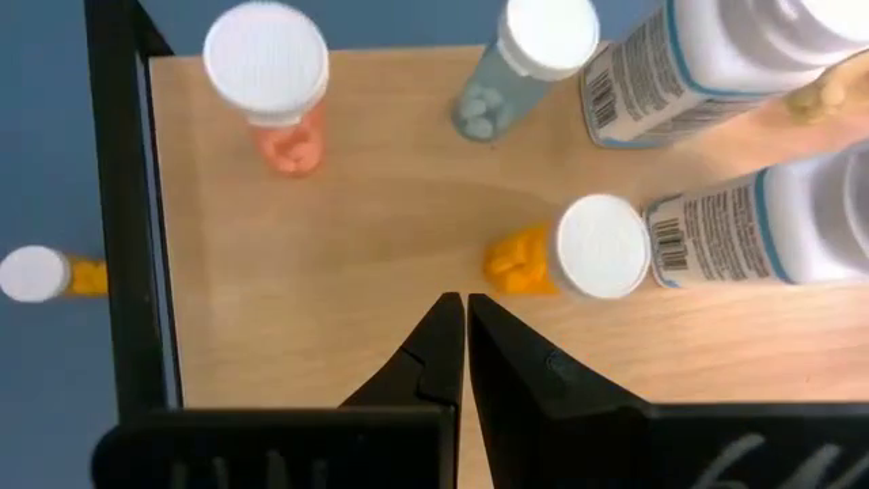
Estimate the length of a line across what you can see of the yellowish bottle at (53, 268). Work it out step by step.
True size ≈ 2.4 cm
Endpoints: (53, 250), (53, 298)
Apparent size = 298 - 250 = 48 px
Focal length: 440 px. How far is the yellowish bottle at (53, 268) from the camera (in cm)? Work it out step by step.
Depth = focal length · true size / apparent size = 440 · 2.4 / 48 = 22.0 cm
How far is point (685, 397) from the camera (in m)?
0.18
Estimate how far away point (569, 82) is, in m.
0.19
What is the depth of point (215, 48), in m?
0.10
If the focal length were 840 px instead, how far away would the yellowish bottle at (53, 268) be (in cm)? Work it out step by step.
Depth = focal length · true size / apparent size = 840 · 2.4 / 48 = 42.0 cm
